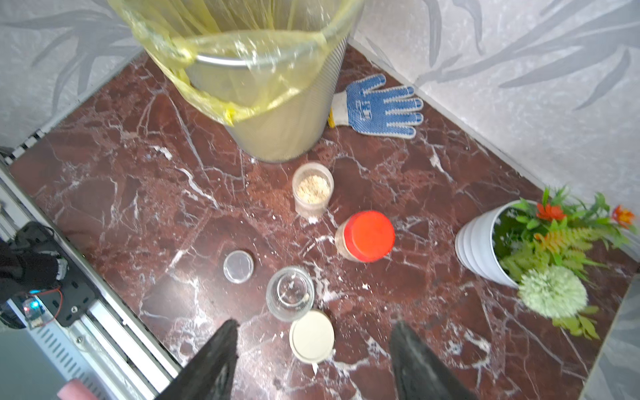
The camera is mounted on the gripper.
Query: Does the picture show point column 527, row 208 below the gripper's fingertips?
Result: no
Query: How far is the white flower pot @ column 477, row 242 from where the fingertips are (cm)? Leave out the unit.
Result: 38.5
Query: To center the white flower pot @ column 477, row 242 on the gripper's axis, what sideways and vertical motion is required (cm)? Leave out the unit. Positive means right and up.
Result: 26.9, -13.3
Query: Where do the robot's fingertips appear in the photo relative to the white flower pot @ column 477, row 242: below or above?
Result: below
